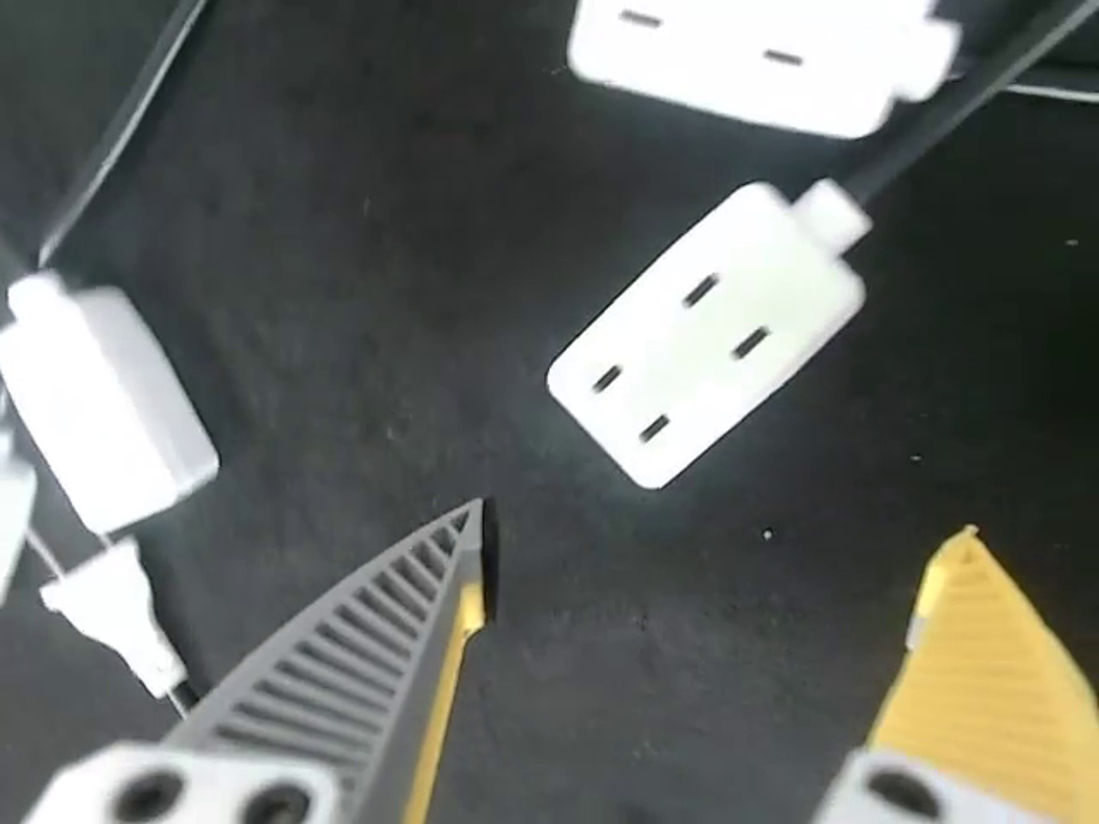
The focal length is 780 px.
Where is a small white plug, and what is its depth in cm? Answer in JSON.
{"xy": [105, 596], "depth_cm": 20.1}
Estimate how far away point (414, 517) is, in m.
0.185
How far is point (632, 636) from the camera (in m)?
0.173
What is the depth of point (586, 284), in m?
0.157
